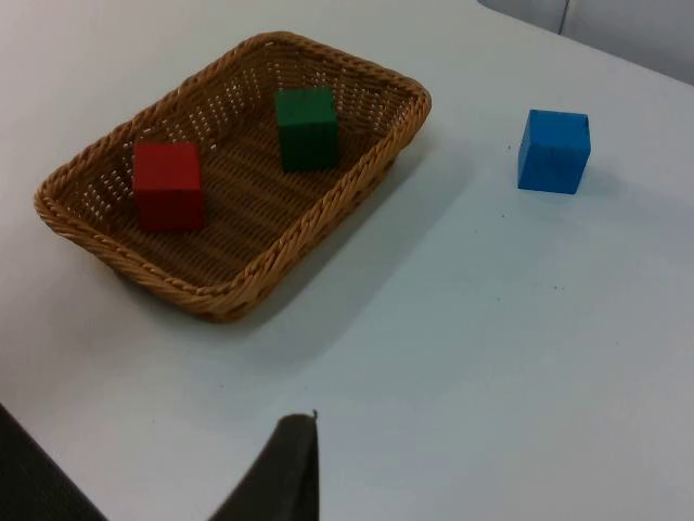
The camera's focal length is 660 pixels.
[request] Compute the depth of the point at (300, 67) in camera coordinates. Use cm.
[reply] Roughly 62.2 centimeters
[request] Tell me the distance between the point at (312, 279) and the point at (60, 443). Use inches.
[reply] Roughly 8.1 inches
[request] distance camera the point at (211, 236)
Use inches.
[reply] Roughly 20.9 inches
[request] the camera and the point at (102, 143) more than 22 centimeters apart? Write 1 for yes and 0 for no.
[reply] 1
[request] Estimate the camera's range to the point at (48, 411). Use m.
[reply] Roughly 0.437 meters
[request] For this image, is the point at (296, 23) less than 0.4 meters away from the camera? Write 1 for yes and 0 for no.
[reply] 0
